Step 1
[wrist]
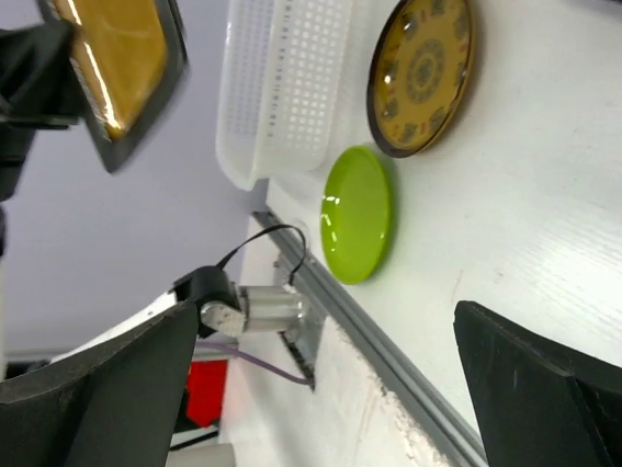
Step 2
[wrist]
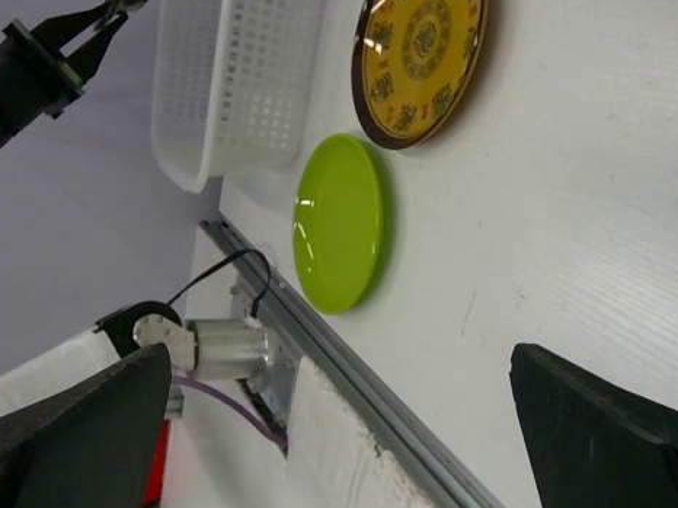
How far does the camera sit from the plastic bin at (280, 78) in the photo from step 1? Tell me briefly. Depth: 19.6 in.
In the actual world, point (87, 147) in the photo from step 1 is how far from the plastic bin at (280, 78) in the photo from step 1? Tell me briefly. About 16.5 in apart.
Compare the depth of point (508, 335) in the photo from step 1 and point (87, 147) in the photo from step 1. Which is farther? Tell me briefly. Point (87, 147) in the photo from step 1 lies farther out.
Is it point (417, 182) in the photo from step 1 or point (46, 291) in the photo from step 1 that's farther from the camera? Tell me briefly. Point (46, 291) in the photo from step 1, by depth.
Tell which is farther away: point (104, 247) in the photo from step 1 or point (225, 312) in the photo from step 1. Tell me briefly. Point (104, 247) in the photo from step 1 is the more distant one.
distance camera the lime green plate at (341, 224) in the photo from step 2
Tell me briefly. 19.0 in or so.
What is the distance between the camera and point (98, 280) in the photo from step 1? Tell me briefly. It's 32.3 in away.
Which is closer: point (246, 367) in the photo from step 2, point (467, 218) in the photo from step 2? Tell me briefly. Point (467, 218) in the photo from step 2.
